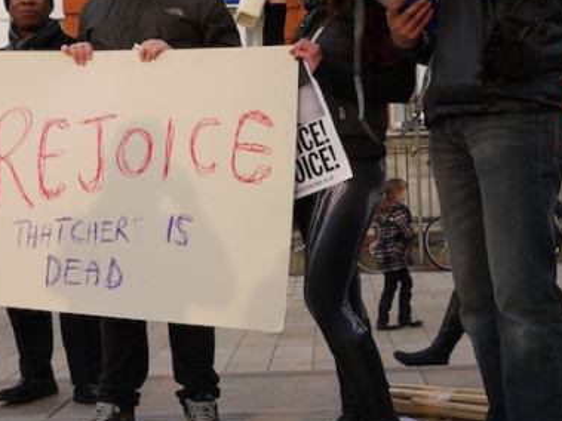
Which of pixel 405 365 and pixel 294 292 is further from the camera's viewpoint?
pixel 294 292

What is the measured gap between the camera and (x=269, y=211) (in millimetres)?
3454

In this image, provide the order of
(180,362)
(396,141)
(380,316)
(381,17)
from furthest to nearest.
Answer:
(396,141)
(380,316)
(180,362)
(381,17)

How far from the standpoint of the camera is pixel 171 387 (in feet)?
17.1

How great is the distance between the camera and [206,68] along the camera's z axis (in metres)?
3.63

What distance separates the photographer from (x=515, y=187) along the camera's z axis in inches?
105

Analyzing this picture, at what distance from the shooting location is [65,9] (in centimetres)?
1486

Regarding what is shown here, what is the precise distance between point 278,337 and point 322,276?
4061 mm

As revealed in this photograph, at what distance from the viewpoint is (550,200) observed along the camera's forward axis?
106 inches

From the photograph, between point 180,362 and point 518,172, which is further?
point 180,362

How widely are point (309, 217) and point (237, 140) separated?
1.28 feet

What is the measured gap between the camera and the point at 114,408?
400 cm

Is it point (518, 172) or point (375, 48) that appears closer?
point (518, 172)

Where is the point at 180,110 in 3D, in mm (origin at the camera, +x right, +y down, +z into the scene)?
(-377, -375, 3635)

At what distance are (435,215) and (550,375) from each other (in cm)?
1140

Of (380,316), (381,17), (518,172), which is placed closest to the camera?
(518,172)

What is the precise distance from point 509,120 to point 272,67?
1.09 meters

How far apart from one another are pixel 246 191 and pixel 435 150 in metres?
0.80

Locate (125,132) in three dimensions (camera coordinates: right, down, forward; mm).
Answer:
(-593, -297, 3706)

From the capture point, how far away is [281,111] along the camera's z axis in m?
3.48

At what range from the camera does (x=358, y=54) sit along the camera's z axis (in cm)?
332

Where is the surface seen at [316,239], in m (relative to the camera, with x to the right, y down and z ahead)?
(0.13, 0.10, 3.49)

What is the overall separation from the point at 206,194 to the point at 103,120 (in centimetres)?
54
